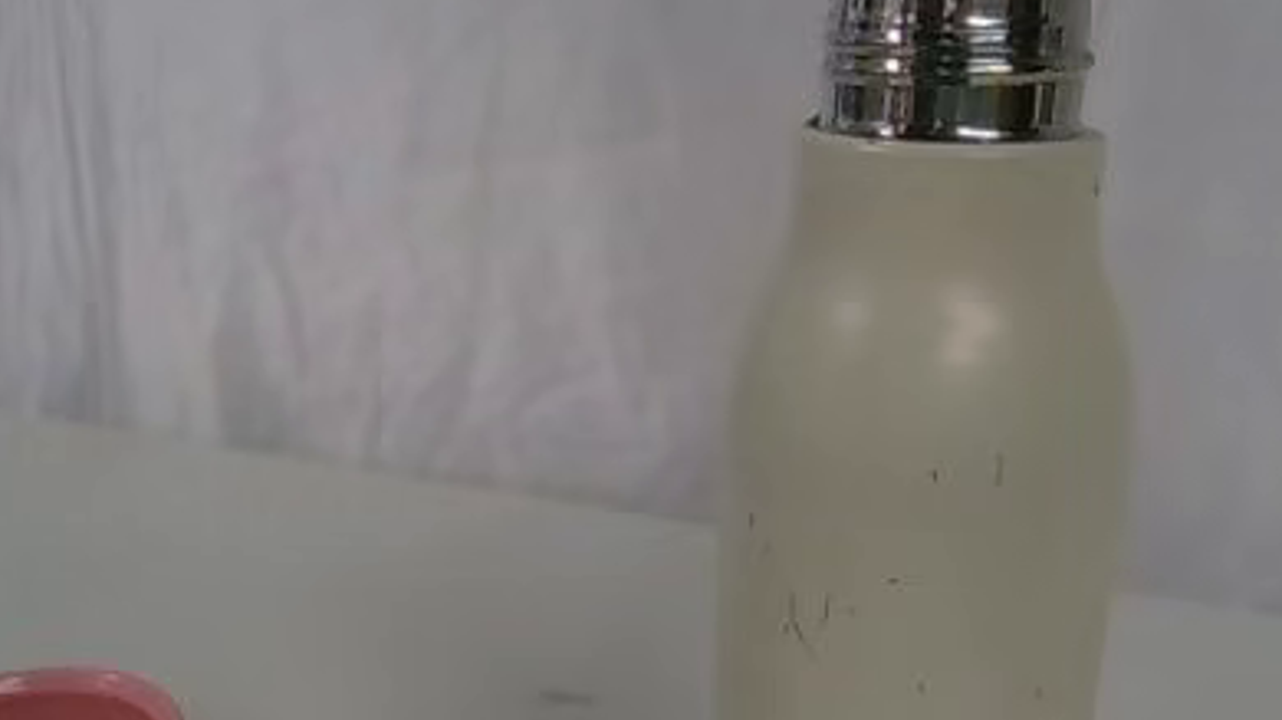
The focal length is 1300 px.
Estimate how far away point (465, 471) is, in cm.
69.7
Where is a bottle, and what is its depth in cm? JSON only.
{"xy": [931, 425], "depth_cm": 19.3}
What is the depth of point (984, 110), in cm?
19.0
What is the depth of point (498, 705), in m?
0.439
